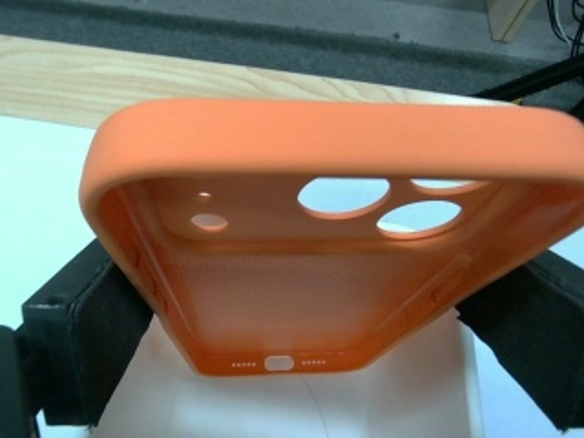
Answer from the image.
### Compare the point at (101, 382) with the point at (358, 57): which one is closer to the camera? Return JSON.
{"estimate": "point at (101, 382)"}

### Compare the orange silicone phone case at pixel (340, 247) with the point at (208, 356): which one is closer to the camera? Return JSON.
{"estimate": "orange silicone phone case at pixel (340, 247)"}

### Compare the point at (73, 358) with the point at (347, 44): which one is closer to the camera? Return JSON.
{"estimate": "point at (73, 358)"}

